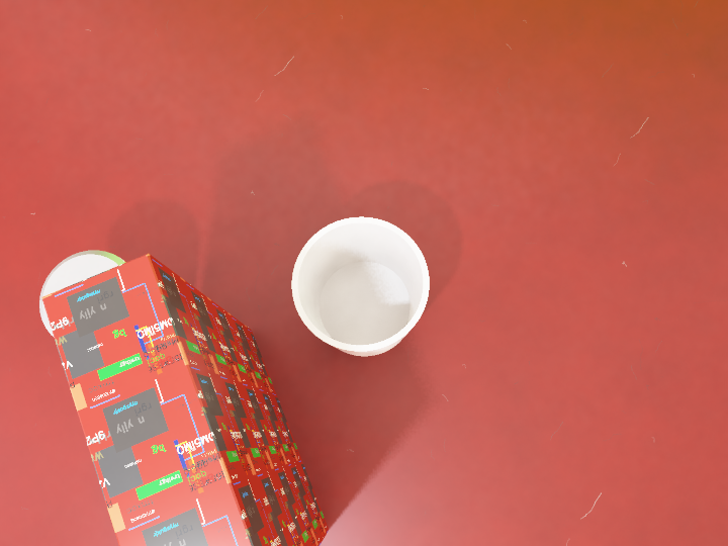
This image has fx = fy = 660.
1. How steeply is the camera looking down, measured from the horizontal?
around 76°
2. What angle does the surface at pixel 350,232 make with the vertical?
around 4°
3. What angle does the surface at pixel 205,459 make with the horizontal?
around 0°
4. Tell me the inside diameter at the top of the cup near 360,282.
around 3 in
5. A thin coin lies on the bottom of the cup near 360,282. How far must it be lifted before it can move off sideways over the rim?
around 3 in
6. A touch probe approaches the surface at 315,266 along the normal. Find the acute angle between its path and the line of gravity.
around 86°
